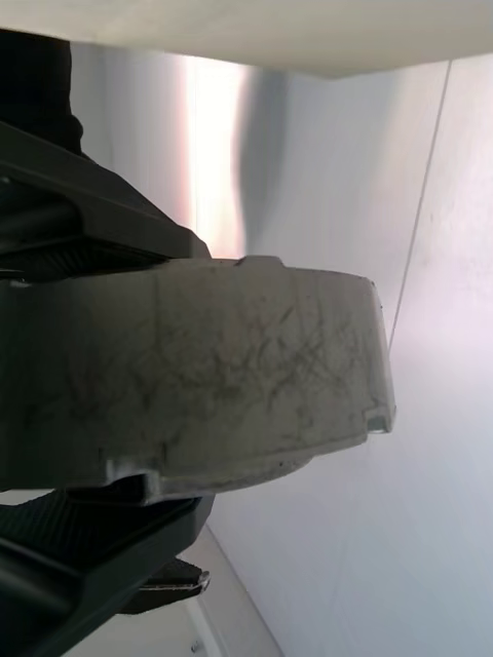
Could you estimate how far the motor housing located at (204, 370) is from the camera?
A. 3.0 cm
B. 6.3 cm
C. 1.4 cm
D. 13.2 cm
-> B
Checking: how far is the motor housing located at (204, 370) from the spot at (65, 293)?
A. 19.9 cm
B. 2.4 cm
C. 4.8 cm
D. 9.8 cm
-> B
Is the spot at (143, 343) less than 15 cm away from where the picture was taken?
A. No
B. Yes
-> B
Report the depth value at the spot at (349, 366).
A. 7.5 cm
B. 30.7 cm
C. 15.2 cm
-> A
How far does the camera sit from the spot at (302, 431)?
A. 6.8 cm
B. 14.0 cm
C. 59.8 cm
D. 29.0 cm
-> A
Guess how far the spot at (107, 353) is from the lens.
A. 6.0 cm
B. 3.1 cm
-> A
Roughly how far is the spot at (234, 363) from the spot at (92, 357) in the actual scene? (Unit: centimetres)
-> 2.1 cm.
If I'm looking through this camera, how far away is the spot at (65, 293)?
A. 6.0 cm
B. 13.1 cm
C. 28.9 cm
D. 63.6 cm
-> A
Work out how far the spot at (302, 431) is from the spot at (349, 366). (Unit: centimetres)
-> 1.6 cm.
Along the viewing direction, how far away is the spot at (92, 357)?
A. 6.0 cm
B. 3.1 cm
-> A
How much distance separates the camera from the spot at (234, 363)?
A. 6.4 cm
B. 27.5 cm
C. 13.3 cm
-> A
